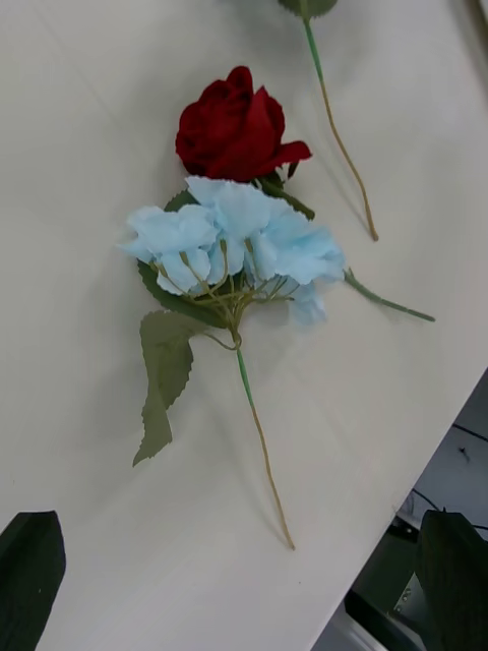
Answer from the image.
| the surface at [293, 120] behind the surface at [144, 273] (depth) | 72 mm |
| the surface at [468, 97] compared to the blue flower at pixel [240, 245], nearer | the blue flower at pixel [240, 245] |
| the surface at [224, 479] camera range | 319 mm |
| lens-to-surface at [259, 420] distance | 336 mm |
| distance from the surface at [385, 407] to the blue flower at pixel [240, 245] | 258 mm |
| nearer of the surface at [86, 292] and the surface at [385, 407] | the surface at [86, 292] |
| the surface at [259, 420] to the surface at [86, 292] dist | 171 mm |
